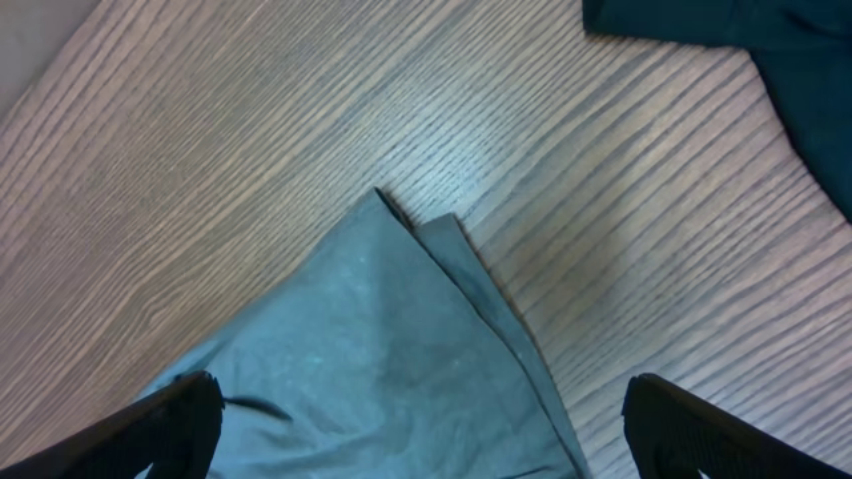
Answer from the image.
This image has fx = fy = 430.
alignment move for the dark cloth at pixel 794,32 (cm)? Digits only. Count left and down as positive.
[-17.9, -7.5]
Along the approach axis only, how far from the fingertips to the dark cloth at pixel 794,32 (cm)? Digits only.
16.0
